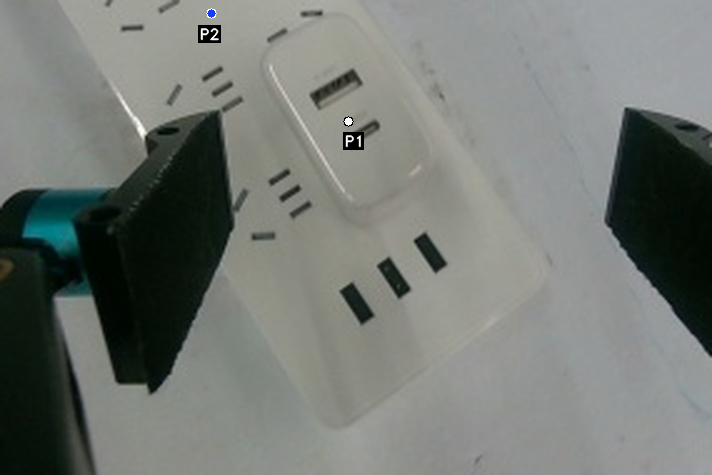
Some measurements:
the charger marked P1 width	37 mm
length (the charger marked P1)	65 mm
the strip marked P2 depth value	185 mm
